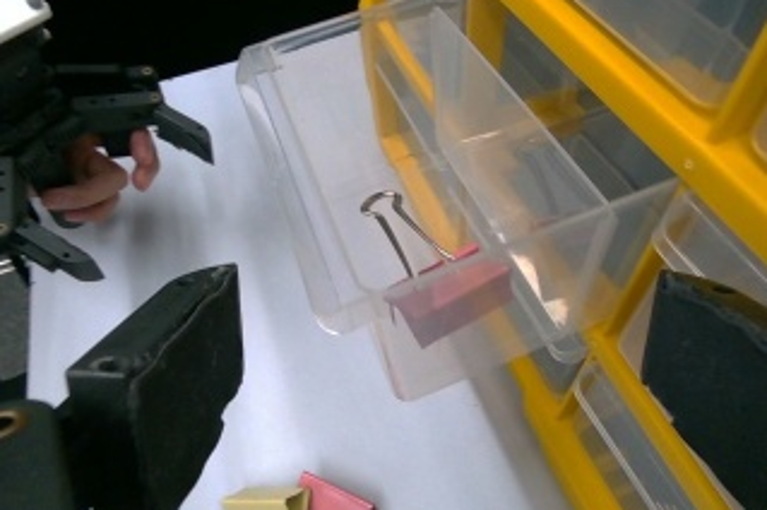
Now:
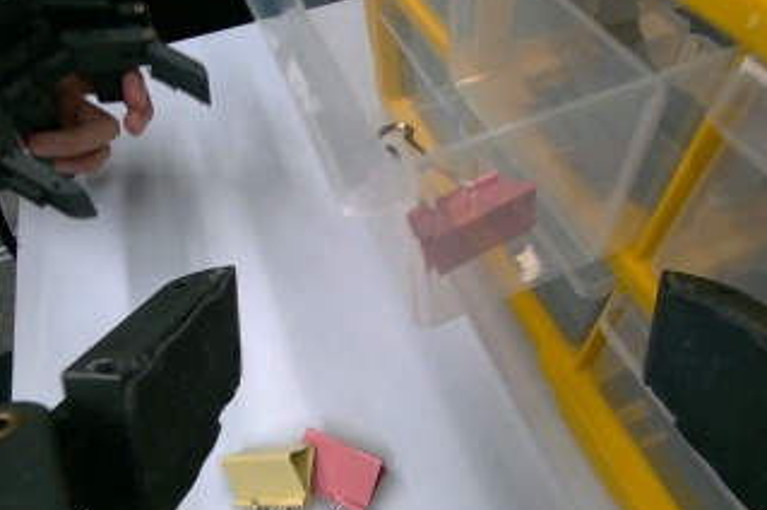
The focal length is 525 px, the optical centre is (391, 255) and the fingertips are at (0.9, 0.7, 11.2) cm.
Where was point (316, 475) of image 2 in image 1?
out of view
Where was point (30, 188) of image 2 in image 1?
[41, 256]
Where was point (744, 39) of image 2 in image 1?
[682, 176]
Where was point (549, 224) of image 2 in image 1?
[525, 303]
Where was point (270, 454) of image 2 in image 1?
[267, 498]
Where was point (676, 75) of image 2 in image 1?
[625, 204]
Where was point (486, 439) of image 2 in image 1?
[473, 481]
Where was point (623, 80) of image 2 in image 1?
[581, 209]
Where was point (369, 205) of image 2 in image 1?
[343, 328]
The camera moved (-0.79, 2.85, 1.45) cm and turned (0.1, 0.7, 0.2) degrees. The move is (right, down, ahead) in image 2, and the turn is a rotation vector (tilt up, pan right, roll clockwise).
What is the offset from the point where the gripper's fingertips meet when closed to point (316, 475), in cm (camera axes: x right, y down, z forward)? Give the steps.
In image 1: out of view, so can't triangulate
Depth ≈ 25.2 cm
Right of the camera = (x - centre x) · depth / focal length = (316 - 391) · 25.2 / 525 = -3.6 cm
Down from the camera = (y - centre y) · depth / focal length = (475 - 255) · 25.2 / 525 = 10.6 cm
From the fingertips = (right, down, depth) - fingertips = (-3.6, 10.6, 25.2) - (0.9, 0.7, 11.2) = (-4.5, 9.9, 14.0) cm
Is that point where the fingertips would close? no
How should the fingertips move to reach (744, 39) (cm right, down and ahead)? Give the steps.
In image 1: (682, 176)
Lens distortion: small
Corrected for the turn = (682, 176) rotated by (-0.1, -0.7, -0.2) degrees = (673, 176)
Parallax in y = 176 - 39 = 137 px
Pixels from centre = 176 - 255 = -79 px
Depth = (focal length · move down - pixels from centre · move ahead) / parallax = (525 · 2.85 - (-79) · 1.45) / 137 = (1496.25 - (-114.55)) / 137 = 1610.8 / 137 = 11.8 cm
Right of the camera = (x - centre x) · depth / focal length = (744 - 391) · 11.8 / 525 = 7.9 cm
Down from the camera = (y - centre y) · depth / focal length = (39 - 255) · 11.8 / 525 = -4.9 cm
From the fingertips = (right, down, depth) - fingertips = (7.9, -4.9, 11.8) - (0.9, 0.7, 11.2) = (7.0, -5.6, 0.6) cm
Is that point where the fingertips would close? no
